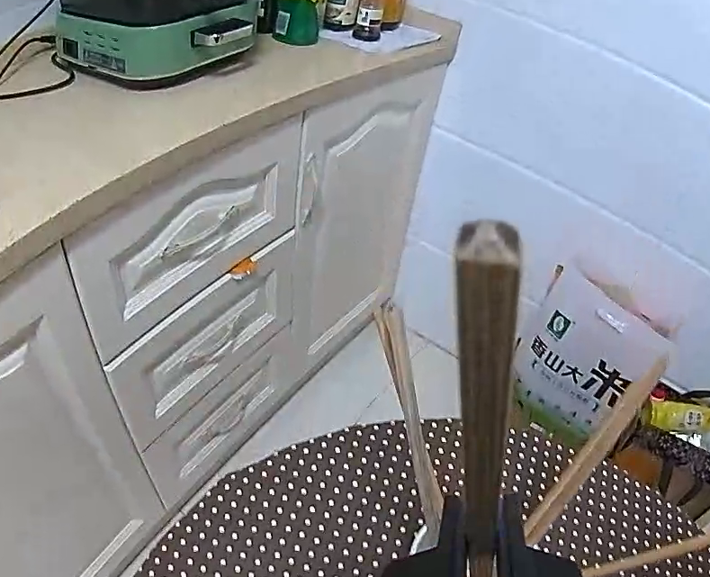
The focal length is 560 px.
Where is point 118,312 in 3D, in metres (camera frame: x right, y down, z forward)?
(-0.304, 0.020, 0.663)

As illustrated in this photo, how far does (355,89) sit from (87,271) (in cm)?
48.7

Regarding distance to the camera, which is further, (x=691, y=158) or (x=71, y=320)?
(x=691, y=158)

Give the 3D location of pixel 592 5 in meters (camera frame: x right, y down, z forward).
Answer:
(0.370, -0.504, 0.805)

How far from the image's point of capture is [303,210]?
91.8cm

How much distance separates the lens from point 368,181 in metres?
1.054

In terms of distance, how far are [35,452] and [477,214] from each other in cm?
95.2

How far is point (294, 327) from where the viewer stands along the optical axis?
110.1 cm

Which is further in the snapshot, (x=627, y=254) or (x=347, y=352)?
(x=347, y=352)

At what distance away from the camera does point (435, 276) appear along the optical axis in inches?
52.52

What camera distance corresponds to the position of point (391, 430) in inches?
18.10

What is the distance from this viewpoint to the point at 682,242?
0.903m

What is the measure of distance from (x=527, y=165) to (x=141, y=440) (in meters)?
0.856

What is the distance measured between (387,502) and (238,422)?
2.409ft

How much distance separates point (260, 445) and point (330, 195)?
1.889 feet

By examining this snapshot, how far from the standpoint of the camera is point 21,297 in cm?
51.6

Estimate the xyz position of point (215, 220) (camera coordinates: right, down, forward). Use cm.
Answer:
(-19.4, -9.6, 74.9)

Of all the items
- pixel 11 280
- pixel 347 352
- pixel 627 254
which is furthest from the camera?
pixel 347 352

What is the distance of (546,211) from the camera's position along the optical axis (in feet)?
3.479

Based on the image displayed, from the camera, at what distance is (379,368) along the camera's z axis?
1.394 metres

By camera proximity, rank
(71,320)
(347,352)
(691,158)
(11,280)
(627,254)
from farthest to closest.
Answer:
(347,352) > (627,254) > (691,158) > (71,320) > (11,280)

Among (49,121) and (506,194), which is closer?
(49,121)

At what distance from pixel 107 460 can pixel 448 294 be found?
2.869 ft
